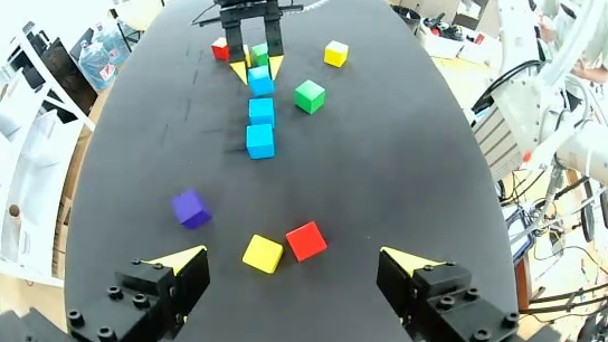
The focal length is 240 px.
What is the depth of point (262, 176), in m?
0.282
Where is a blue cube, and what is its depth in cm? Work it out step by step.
Location: (260, 134)
Opposite edges: (260, 124), (260, 158)
Size in pixels = 158 - 124 = 34 px
True size: about 4.0 cm
Depth = focal length * true size / size in pixels = 240 * 4.0 / 34 = 28.2 cm
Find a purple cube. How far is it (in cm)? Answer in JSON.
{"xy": [190, 210], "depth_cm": 23.3}
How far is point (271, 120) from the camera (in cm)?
29.6
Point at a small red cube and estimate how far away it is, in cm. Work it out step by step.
Location: (305, 240)
Opposite edges: (291, 248), (319, 234)
Size in pixels = sqrt((319 - 291)^2 + (248 - 234)^2) = 31 px
True size: about 3.0 cm
Depth = focal length * true size / size in pixels = 240 * 3.0 / 31 = 23.2 cm
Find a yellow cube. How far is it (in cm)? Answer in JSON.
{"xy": [263, 254], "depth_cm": 21.2}
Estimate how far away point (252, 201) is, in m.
0.268
